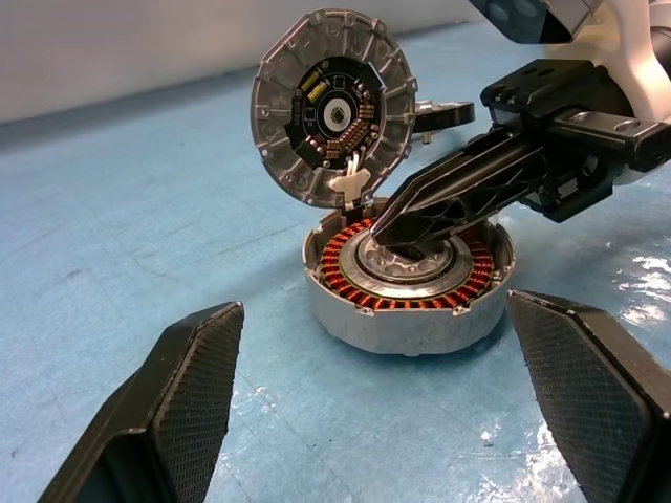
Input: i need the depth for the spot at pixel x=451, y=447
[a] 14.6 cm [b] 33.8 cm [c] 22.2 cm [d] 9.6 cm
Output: a
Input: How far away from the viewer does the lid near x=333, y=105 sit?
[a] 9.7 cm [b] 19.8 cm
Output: b
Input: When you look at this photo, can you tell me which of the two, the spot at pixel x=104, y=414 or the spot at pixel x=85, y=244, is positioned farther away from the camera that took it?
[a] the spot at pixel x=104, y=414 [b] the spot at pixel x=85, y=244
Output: b
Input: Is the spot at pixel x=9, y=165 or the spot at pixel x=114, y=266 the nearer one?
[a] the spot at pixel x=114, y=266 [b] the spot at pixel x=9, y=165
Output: a
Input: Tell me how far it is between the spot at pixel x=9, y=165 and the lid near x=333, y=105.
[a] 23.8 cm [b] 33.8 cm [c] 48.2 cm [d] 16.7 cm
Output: b
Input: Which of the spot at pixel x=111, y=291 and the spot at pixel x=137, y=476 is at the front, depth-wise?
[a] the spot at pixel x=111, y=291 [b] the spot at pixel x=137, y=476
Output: b
